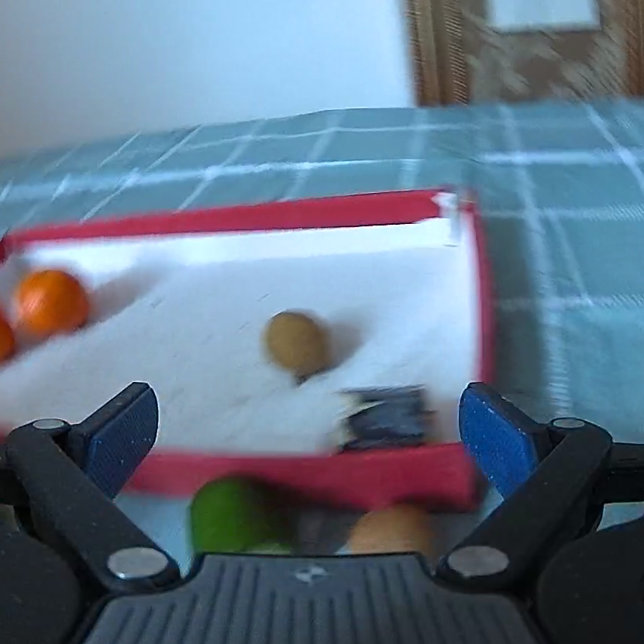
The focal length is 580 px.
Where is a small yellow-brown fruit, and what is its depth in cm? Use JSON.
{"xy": [295, 340], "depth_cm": 24.6}
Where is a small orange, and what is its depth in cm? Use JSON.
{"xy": [49, 298], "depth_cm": 29.7}
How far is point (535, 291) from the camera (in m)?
0.283
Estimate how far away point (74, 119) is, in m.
0.918
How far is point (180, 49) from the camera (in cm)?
87.1
